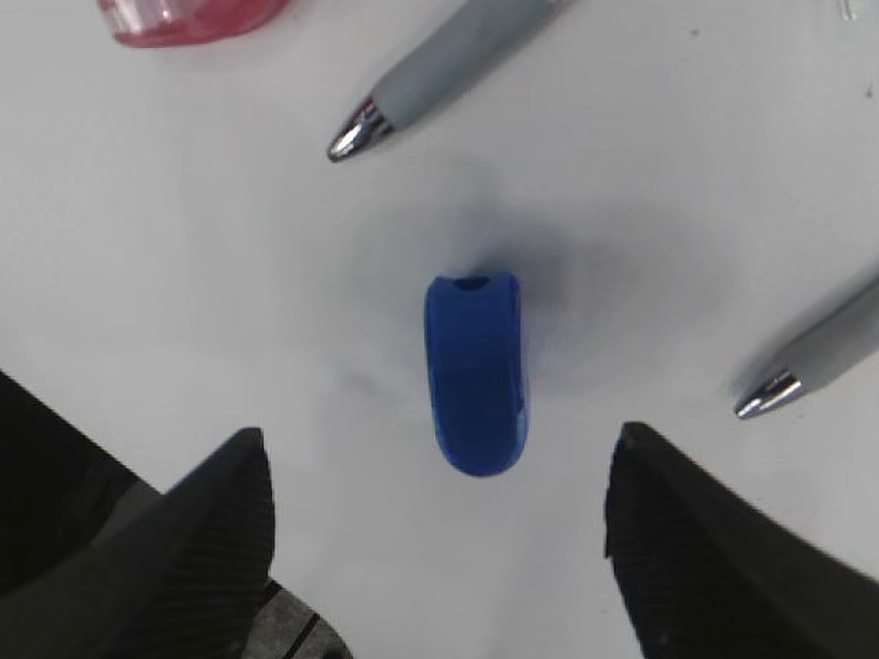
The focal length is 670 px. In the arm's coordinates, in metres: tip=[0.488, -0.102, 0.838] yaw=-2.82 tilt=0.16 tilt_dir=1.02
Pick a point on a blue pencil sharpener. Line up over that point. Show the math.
Blue pencil sharpener: pixel (474, 372)
Where the gripper would land: (444, 393)
Gap right in the picture ~ 0.006 m
Gap up in the picture ~ 0.004 m
Picture right, in the arm's axes = (cos(yaw), sin(yaw)) = (cos(-2.82), sin(-2.82)) = (-0.949, -0.316)
Picture up, in the arm's axes = (-sin(yaw), cos(yaw)) = (0.316, -0.949)
Move = gap right * picture right + gap up * picture up = 0.006 * (-0.949, -0.316) + 0.004 * (0.316, -0.949) = (-0.004, -0.006) m
New position = tip + move = (0.488, -0.102) + (-0.004, -0.006) = (0.484, -0.108) m
Distance to move = sqrt((-0.004)**2 + (-0.006)**2) = 0.007 m
Lined up already (within 0.02 m)? 0.007 < 0.02, so yes
